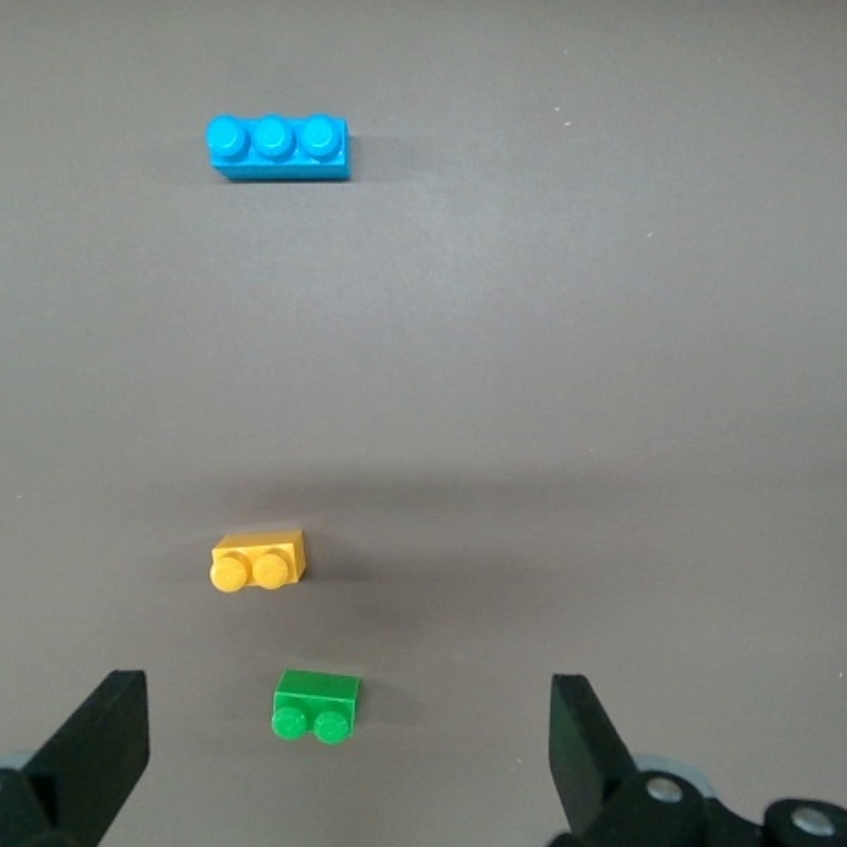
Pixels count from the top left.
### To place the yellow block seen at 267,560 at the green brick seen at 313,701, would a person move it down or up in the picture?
down

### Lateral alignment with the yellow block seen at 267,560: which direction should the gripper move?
left

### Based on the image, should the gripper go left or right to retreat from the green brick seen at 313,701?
right

